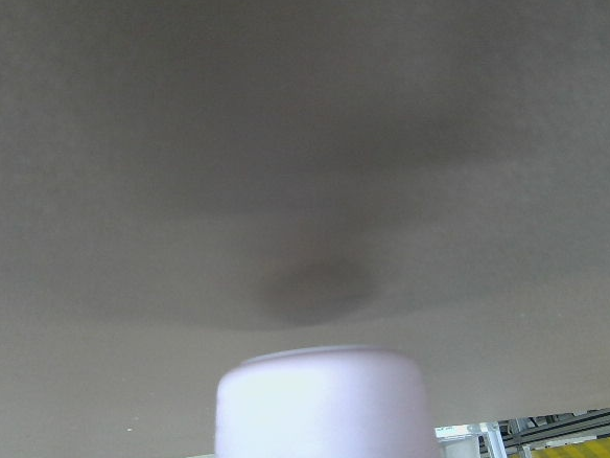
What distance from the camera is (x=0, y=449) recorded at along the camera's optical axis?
1.072ft

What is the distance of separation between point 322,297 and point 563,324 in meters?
0.118

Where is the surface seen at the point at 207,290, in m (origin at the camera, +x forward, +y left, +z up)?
(0.122, 0.025, -0.015)

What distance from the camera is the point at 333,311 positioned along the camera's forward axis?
14.8 centimetres

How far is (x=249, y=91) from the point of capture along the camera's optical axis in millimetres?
64

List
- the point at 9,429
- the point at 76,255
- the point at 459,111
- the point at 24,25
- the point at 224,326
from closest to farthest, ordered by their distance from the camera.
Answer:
the point at 24,25
the point at 459,111
the point at 76,255
the point at 224,326
the point at 9,429

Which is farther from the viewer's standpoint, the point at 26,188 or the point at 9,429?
the point at 9,429

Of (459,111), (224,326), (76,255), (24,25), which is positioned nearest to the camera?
(24,25)

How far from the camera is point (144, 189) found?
0.081 metres

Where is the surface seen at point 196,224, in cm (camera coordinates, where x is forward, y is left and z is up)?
(9.3, 2.1, 0.1)

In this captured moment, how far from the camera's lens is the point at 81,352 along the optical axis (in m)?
0.156

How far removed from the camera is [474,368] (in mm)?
260

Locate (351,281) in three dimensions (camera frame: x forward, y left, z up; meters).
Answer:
(0.129, -0.012, -0.014)

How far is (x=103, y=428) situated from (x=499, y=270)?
0.265 metres

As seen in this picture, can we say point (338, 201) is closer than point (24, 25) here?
No

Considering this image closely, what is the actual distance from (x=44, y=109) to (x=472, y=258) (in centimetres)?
10.1

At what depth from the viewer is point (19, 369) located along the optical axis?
0.165 metres

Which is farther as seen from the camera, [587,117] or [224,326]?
[224,326]

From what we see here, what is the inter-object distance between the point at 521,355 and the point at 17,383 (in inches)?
8.88

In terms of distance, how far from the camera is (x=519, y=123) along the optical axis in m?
0.077

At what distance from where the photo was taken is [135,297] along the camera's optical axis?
0.121 m

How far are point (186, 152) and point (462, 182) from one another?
0.165ft

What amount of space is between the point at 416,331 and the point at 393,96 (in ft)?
0.422
